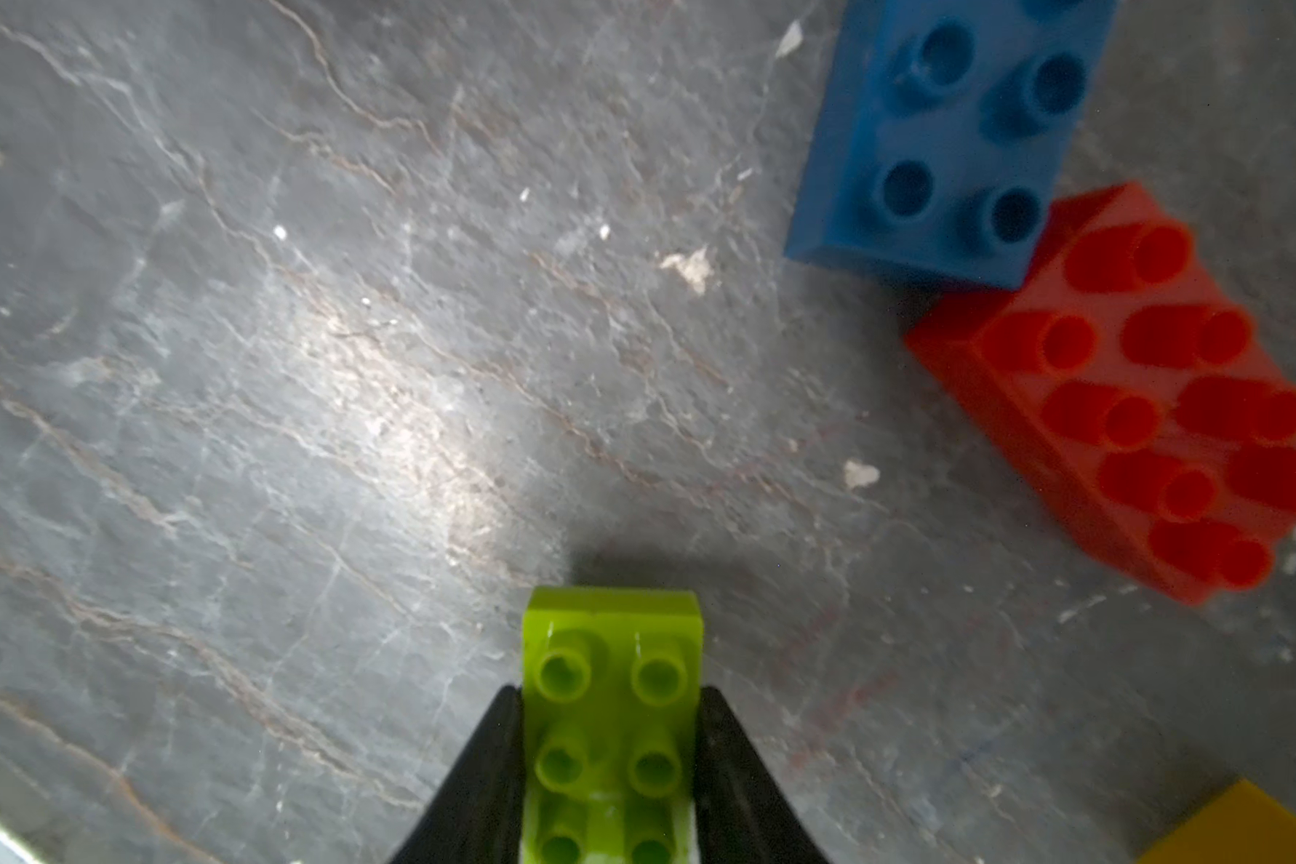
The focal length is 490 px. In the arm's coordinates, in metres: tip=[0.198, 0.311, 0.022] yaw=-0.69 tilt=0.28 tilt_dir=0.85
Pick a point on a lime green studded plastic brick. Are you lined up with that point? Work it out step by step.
Lime green studded plastic brick: at (609, 641)
Spot straight below the gripper: (620, 707)
Error right in the image: about -0.002 m
Error up in the image: about 0.019 m
Image right, in the arm's axes = (cos(yaw), sin(yaw)) = (cos(-0.69), sin(-0.69)) = (0.771, -0.637)
Image up, in the arm's axes = (-sin(yaw), cos(yaw)) = (0.637, 0.771)
Move = error right * image right + error up * image up = -0.002 * (0.771, -0.637) + 0.019 * (0.637, 0.771) = (0.011, 0.016) m
Goal = tip + move = (0.198, 0.311) + (0.011, 0.016) = (0.209, 0.327) m
Length of the move = sqrt(0.011^2 + 0.016^2) = 0.019 m
Lined up (within 0.02 m)? 0.019 < 0.02, so yes
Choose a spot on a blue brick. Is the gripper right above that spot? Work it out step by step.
Blue brick: at (958, 71)
Spot straight below the gripper: (620, 707)
Error right in the image: about 0.044 m
Error up in the image: about 0.100 m
Image right, in the arm's axes = (cos(yaw), sin(yaw)) = (cos(-0.69), sin(-0.69)) = (0.771, -0.637)
Image up, in the arm's axes = (-sin(yaw), cos(yaw)) = (0.637, 0.771)
Move = error right * image right + error up * image up = 0.044 * (0.771, -0.637) + 0.100 * (0.637, 0.771) = (0.098, 0.049) m
Goal = tip + move = (0.198, 0.311) + (0.098, 0.049) = (0.296, 0.360) m
Length of the move = sqrt(0.098^2 + 0.049^2) = 0.110 m
Lined up (within 0.02 m)? 0.110 >= 0.02, so no
